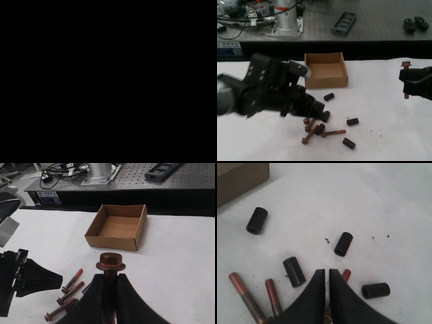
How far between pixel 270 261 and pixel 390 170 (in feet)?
1.06

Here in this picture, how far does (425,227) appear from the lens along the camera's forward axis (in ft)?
1.06

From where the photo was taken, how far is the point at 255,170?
0.748 feet

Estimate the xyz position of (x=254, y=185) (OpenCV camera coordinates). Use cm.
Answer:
(-10.4, -7.6, 24.9)

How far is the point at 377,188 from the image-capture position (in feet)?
1.10

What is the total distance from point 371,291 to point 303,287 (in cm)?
8.7

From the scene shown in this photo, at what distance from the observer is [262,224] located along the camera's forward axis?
22.2 centimetres

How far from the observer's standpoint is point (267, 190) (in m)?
0.26

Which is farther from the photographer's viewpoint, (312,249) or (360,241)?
(360,241)

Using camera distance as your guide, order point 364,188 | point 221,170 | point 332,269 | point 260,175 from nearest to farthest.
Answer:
point 332,269, point 221,170, point 260,175, point 364,188

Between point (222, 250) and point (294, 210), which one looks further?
point (294, 210)

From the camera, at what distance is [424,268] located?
10.90 inches

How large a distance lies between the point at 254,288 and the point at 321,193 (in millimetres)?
182

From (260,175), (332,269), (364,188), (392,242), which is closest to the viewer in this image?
(332,269)

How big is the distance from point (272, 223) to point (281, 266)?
65 mm

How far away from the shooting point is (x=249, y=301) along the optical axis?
0.18 meters

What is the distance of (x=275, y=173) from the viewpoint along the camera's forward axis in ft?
0.91

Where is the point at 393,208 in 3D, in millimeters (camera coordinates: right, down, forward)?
(132, -54, 322)

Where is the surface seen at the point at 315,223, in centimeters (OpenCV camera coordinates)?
(-1.5, -2.0, 25.6)

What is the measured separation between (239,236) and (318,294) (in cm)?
17.0

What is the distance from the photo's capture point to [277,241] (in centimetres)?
22.4

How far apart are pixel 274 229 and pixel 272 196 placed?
0.06 m

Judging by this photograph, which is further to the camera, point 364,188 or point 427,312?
point 364,188
